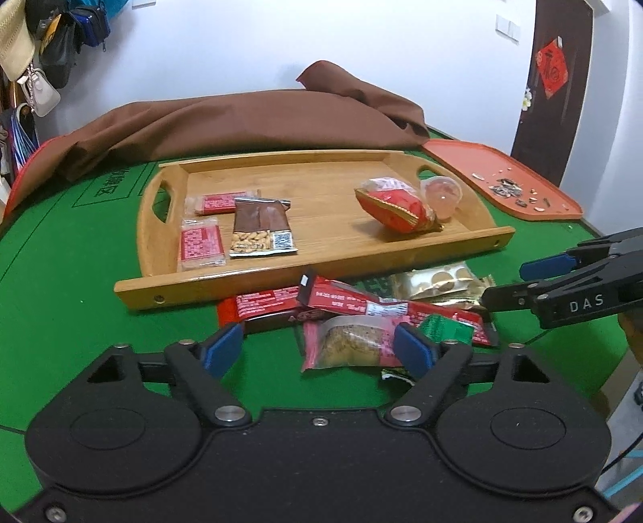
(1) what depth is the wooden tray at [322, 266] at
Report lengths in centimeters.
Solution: 21.1
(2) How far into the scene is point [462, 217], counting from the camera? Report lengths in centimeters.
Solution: 31.4
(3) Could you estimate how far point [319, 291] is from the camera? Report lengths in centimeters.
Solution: 18.9
